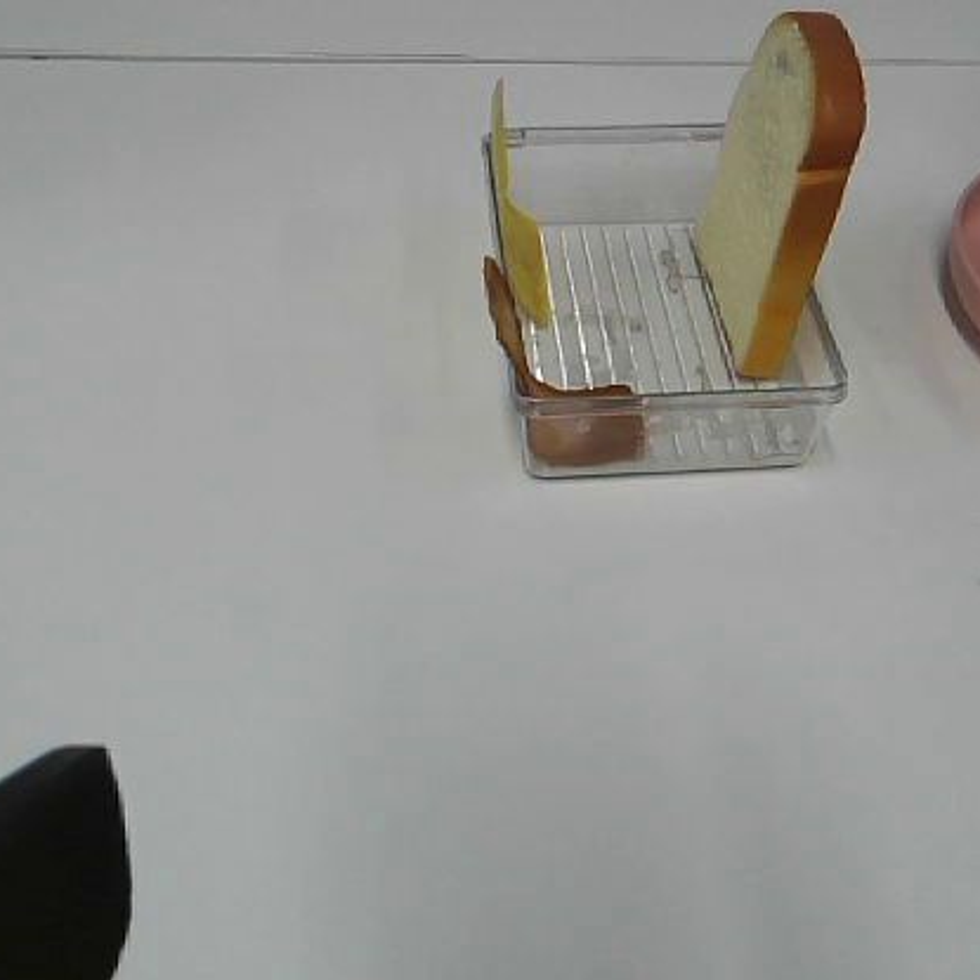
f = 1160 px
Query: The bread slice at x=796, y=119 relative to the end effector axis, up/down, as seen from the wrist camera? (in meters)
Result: 0.055 up
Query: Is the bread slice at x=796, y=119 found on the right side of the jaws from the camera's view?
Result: Yep.
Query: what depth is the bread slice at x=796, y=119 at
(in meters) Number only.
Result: 0.457
